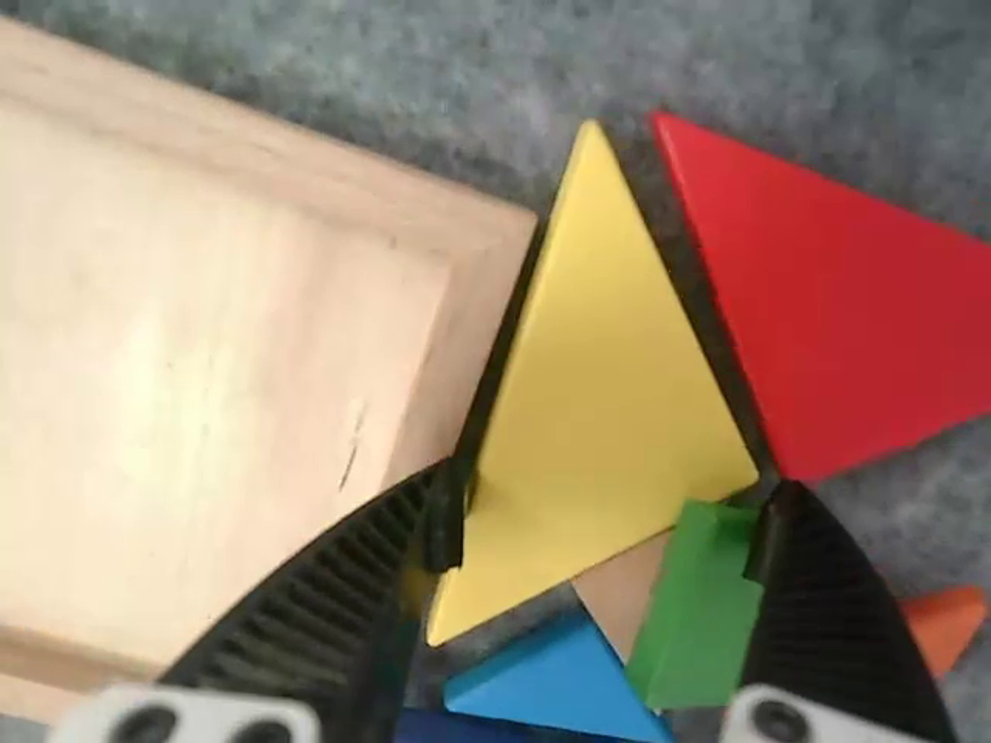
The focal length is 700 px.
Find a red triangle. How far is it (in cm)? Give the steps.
Pixel: (821, 325)
Edge pixels: (719, 303), (935, 223)
Size in the image = √((935 - 719)² + (303 - 223)²) = 230 px
Actual size ≈ 3.4 cm
Depth = focal length · actual size / size in the image = 700 · 3.4 / 230 = 10.3 cm
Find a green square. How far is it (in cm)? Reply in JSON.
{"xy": [699, 612], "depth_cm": 11.8}
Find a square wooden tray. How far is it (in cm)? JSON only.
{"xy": [279, 169], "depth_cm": 10.6}
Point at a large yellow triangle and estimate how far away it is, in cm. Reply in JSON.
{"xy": [596, 372], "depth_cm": 11.0}
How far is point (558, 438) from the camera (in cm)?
11.3
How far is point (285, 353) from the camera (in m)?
0.12
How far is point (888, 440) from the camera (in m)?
0.12
